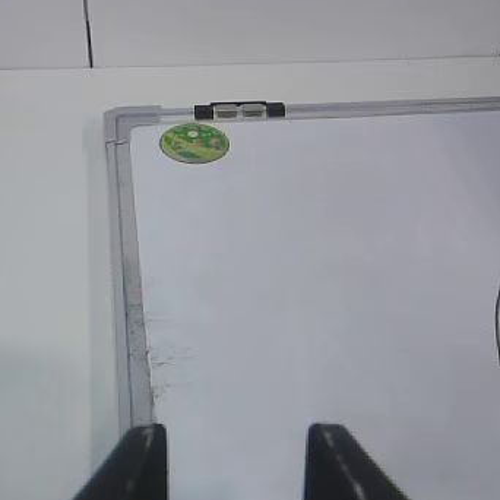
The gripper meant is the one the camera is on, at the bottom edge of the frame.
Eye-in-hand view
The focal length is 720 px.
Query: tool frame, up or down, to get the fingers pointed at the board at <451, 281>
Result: down
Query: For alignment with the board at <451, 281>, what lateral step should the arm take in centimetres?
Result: 14.5 to the right
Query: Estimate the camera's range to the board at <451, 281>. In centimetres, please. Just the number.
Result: 47.3
